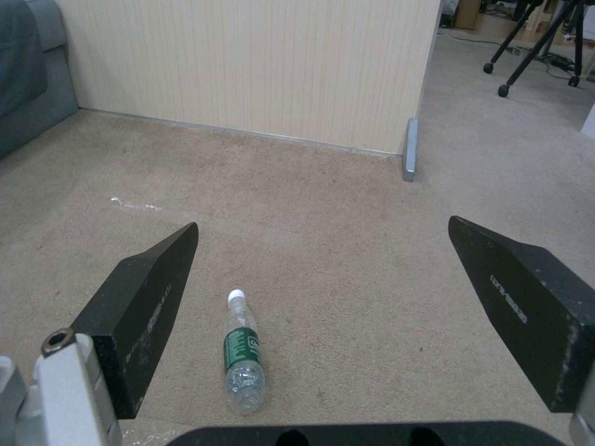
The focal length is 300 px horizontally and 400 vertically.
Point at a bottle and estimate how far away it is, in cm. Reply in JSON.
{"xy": [245, 373], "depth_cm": 44.9}
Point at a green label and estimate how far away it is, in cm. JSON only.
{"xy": [240, 344], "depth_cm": 47.5}
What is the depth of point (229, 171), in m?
0.926
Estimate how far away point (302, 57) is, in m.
0.969
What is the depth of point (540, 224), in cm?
87.8
